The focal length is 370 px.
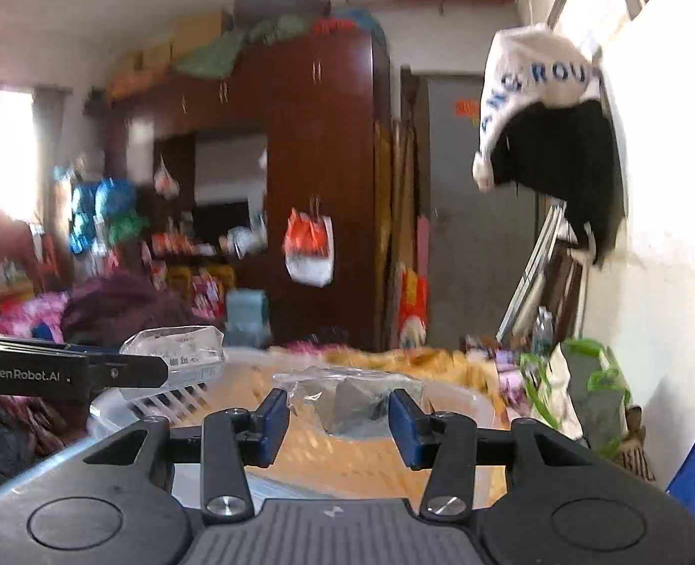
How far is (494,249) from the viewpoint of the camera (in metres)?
2.47

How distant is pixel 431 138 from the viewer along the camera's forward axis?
8.091 feet

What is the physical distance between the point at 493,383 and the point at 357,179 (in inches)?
67.36

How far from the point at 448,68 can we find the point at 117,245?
9.815 feet

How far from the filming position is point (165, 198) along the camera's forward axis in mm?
2977

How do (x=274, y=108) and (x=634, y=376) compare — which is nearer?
(x=634, y=376)

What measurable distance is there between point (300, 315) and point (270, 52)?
1986 mm

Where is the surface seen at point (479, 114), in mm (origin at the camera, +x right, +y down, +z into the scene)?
(924, -1188, 2332)

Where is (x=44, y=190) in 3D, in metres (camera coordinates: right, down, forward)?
(-2.926, -0.963, 2.668)

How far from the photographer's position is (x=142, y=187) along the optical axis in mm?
2942

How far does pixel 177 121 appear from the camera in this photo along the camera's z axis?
2713mm

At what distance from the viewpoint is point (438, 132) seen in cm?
244.1

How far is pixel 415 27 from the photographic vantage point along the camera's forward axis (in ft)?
8.23

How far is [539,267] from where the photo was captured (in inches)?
63.30

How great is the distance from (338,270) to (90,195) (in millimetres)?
2381

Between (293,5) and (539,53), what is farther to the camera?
(293,5)

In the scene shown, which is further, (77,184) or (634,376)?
(77,184)

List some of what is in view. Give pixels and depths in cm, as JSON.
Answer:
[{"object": "dark wardrobe", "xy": [313, 174], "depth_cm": 243.6}]
